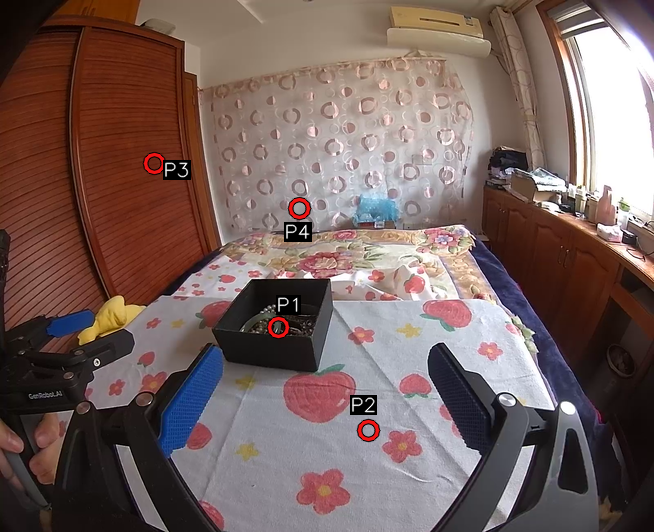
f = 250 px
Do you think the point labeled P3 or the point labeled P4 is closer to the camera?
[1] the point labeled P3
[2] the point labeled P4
[1]
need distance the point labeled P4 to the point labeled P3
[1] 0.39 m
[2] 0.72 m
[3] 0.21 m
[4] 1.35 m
[4]
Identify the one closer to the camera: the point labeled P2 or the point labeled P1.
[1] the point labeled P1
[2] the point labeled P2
[2]
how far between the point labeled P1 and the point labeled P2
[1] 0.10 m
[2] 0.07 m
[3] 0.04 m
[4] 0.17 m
[4]
